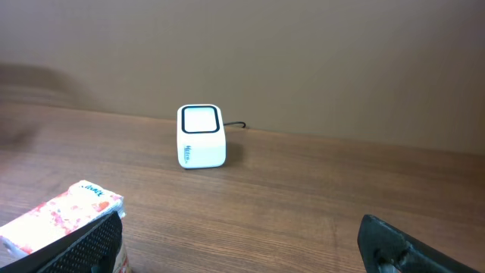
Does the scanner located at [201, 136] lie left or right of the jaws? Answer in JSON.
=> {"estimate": "left"}
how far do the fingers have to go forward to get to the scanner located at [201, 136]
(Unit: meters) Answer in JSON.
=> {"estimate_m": 0.339}
